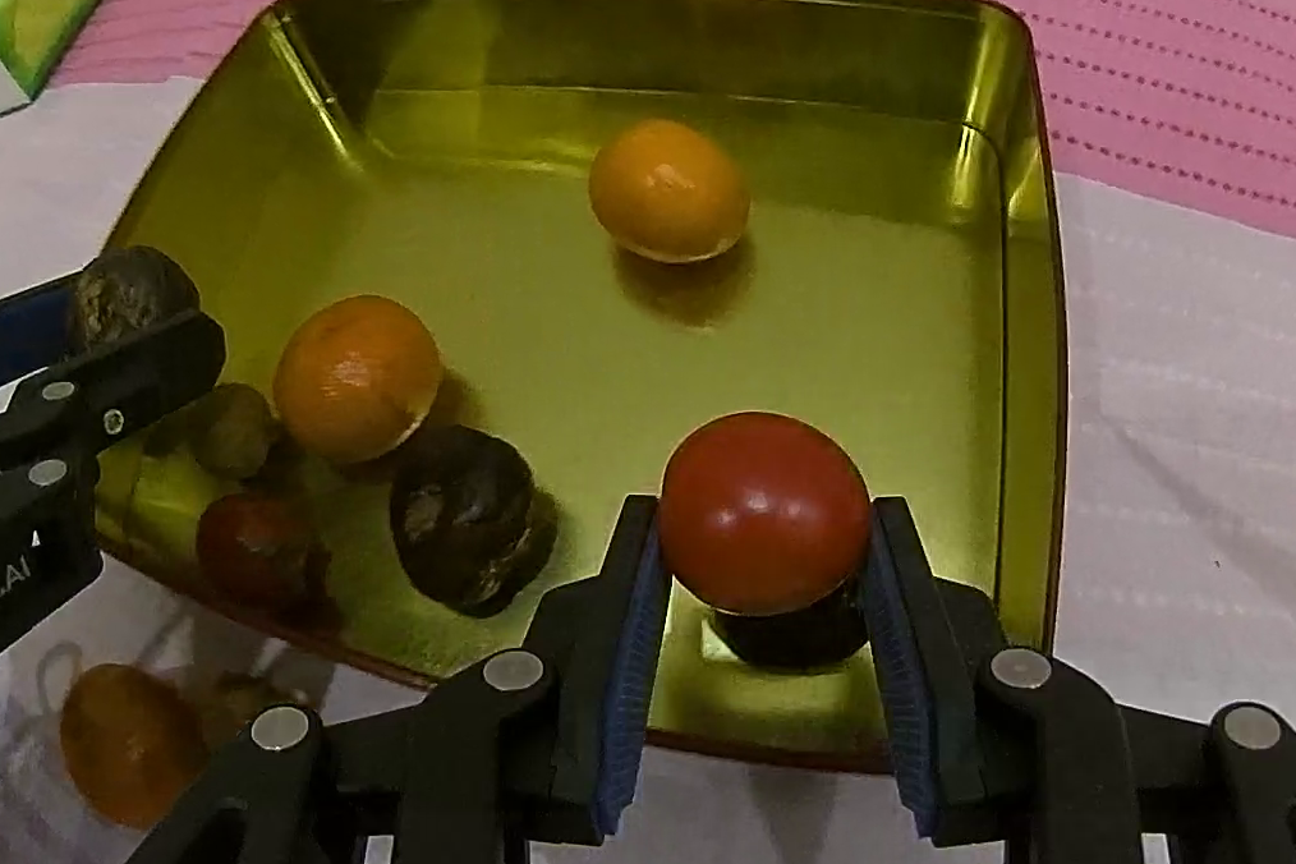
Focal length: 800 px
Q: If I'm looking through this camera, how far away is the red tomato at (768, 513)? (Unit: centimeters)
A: 10.5
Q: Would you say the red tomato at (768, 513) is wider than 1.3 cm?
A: yes
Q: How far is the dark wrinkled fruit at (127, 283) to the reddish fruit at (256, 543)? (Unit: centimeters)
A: 6.4
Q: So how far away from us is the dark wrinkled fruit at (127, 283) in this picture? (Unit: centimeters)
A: 12.8
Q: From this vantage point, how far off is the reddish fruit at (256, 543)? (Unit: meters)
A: 0.146
